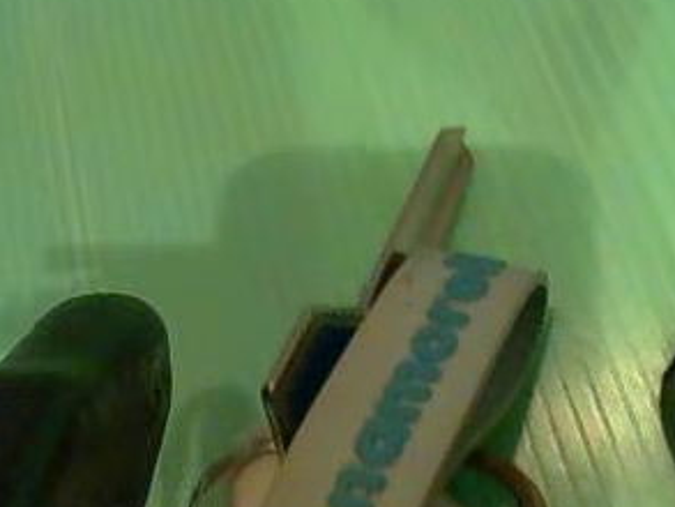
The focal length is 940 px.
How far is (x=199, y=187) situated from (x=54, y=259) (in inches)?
0.96

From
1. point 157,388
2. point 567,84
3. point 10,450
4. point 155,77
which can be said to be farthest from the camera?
point 155,77

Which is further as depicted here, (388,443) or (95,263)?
(95,263)

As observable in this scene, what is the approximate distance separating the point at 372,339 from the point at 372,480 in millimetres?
15

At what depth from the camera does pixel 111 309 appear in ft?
0.319

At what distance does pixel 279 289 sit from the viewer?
5.02 inches

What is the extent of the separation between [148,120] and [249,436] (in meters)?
0.054

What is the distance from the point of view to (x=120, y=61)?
151 millimetres

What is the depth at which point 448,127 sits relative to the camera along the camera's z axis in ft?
0.404

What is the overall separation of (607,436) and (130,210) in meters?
0.075

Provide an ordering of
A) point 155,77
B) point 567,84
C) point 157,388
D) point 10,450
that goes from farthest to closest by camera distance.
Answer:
point 155,77, point 567,84, point 157,388, point 10,450

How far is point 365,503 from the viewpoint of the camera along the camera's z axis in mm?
84

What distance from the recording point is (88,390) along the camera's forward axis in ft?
0.258

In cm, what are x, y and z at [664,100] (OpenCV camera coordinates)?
(4.2, -2.0, 11.8)

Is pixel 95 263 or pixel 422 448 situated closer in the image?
pixel 422 448

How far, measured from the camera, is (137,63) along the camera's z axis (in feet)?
0.491

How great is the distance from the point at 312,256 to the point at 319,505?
0.158 ft

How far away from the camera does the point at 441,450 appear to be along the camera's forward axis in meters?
0.086

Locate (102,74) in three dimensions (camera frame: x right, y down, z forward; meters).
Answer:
(-0.037, -0.028, 0.151)

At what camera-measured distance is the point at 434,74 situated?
13.1cm

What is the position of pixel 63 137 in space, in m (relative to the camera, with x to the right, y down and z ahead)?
(-0.043, -0.018, 0.149)

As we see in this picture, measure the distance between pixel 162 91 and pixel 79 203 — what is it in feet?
0.070
